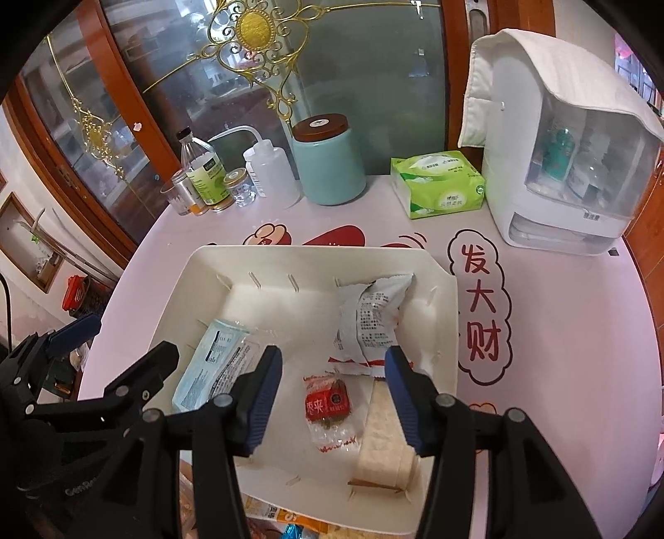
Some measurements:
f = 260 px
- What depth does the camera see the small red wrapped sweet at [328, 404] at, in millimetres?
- The camera is 220 millimetres from the small red wrapped sweet at [328, 404].
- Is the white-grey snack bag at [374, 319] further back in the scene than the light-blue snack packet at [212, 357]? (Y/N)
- N
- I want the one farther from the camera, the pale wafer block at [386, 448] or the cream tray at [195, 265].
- The cream tray is more distant.
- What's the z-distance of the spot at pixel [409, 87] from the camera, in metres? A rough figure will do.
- The spot at pixel [409, 87] sits about 0.31 metres away.
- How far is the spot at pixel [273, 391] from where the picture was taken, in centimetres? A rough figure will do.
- Close to 10 centimetres.
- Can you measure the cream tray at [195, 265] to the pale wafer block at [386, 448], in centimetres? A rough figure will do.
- That's roughly 31 centimetres.
